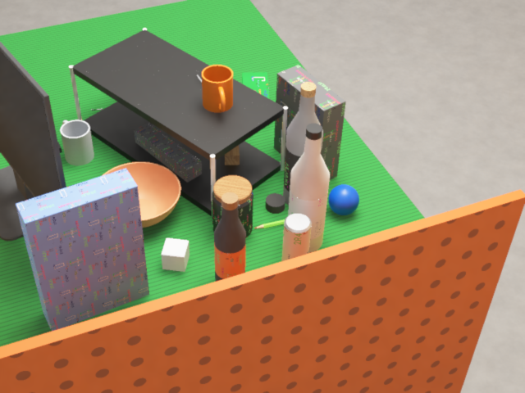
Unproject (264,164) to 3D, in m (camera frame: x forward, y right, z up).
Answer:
(1.864, 0.005, 0.074)

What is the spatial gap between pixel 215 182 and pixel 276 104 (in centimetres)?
23.8

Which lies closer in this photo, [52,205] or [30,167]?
[52,205]

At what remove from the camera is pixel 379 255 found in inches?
53.78

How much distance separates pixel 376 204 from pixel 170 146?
0.482 metres

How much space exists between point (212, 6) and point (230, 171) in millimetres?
760

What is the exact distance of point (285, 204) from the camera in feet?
5.886

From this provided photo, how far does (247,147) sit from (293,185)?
348mm

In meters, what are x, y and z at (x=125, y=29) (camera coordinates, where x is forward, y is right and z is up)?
(2.298, -0.388, 0.472)

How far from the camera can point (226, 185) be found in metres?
1.655

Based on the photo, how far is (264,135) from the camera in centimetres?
196.8

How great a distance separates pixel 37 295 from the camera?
5.215 feet

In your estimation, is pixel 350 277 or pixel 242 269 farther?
pixel 242 269

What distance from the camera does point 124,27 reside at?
90.84 inches

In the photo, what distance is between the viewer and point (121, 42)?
192.7 centimetres

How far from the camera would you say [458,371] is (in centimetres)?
177.5

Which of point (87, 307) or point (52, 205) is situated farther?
point (87, 307)
